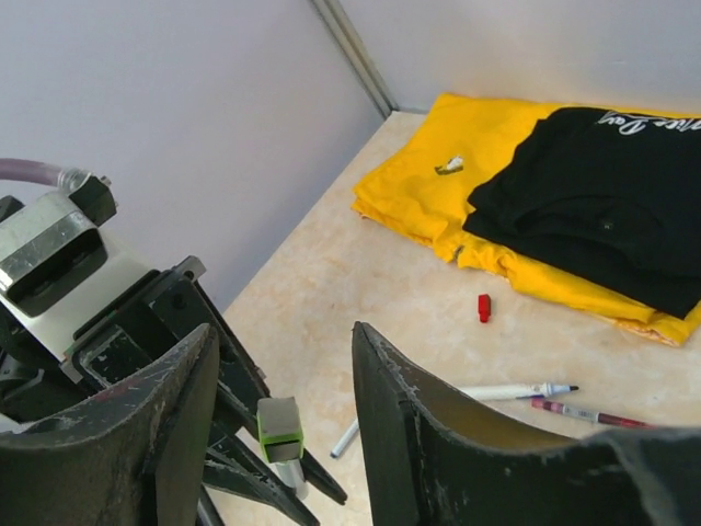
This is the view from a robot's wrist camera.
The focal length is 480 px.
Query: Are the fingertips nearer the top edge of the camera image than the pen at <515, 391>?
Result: Yes.
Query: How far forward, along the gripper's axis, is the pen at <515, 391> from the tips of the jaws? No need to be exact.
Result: About 5 inches.
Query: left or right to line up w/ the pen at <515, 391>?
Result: Right.
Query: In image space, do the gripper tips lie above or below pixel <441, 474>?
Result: Above.
